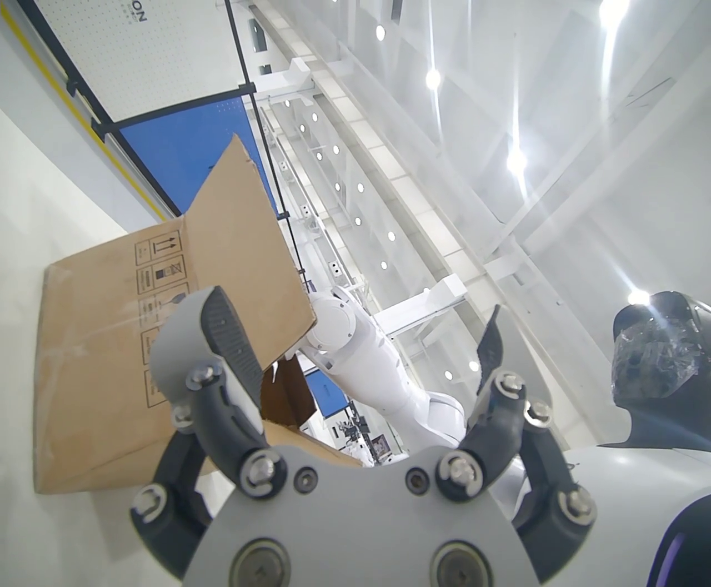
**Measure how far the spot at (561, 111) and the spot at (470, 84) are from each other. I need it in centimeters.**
About 212 cm

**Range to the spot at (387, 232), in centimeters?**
About 845 cm

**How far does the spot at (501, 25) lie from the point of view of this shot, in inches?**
About 186 in

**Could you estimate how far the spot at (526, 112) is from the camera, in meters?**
About 5.22 m

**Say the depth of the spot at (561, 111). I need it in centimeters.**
About 473 cm

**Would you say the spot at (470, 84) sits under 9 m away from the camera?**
Yes

